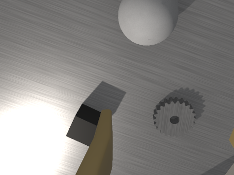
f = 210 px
Q: From the camera, how far is the gear at (x=177, y=122)?
(A) 462 millimeters
(B) 800 millimeters
(C) 266 millimeters
(D) 1386 millimeters
A: C
Q: Is the point at (x=158, y=22) nearer to the camera than the block at (x=84, y=125), or the other way round?
(A) the point at (x=158, y=22)
(B) the block at (x=84, y=125)
A: A
Q: Checking: how far is the point at (x=37, y=107) from my camera right now?
(A) 151 millimeters
(B) 292 millimeters
A: B
Q: quick q: the point at (x=57, y=108) farther from cam than the bulb at (x=148, y=20)?
(A) No
(B) Yes
A: B
Q: camera distance: the point at (x=144, y=102) less than the point at (x=125, y=174)?
(A) No
(B) Yes
A: B
